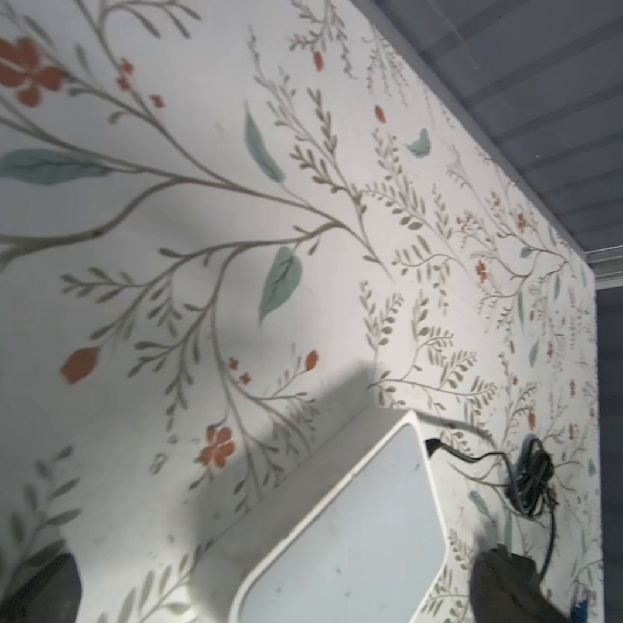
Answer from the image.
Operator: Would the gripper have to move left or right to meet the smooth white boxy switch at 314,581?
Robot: Right.
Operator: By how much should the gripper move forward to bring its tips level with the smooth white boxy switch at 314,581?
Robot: 1.9 centimetres.
